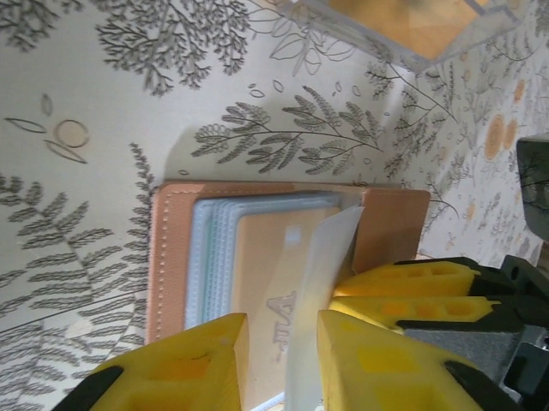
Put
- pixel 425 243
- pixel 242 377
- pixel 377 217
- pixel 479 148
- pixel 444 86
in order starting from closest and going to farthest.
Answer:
1. pixel 242 377
2. pixel 377 217
3. pixel 444 86
4. pixel 425 243
5. pixel 479 148

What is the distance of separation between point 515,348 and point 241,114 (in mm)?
120

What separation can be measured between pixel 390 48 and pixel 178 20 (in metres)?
0.10

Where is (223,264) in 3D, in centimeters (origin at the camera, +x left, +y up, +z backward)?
(1.9, -2.0, -11.5)

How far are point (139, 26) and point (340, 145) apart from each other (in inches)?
3.83

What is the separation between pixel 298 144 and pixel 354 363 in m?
0.10

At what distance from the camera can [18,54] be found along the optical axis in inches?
3.03

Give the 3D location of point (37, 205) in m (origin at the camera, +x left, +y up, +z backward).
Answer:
(0.063, 0.000, -0.086)

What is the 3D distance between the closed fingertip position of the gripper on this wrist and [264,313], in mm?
39

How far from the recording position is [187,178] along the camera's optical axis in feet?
0.37

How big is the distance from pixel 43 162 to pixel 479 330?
138 millimetres

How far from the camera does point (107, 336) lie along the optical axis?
10.7 centimetres

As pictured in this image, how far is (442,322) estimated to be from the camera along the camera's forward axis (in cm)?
11.5

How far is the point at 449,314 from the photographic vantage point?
0.410ft

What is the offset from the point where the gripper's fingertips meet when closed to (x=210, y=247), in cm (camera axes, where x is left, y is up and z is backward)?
(2.5, 2.0, -2.0)

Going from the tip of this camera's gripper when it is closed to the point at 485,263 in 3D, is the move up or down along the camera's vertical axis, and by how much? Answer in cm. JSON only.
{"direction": "down", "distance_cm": 2.8}

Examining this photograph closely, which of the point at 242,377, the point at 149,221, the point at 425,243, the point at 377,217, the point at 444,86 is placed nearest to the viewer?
the point at 242,377

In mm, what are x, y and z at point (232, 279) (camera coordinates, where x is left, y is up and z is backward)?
(16, -26, -117)

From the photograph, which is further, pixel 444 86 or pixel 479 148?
pixel 479 148

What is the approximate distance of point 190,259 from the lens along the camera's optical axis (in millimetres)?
115

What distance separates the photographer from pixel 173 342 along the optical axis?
74 millimetres

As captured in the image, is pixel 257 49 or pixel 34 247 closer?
pixel 34 247

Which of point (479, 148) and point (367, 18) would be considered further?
point (479, 148)

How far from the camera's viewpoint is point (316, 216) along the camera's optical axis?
0.458ft

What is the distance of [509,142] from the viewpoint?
317 millimetres

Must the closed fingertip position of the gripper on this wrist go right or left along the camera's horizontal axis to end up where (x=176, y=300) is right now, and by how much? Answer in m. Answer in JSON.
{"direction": "left", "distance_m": 0.037}

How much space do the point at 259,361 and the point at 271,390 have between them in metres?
0.02
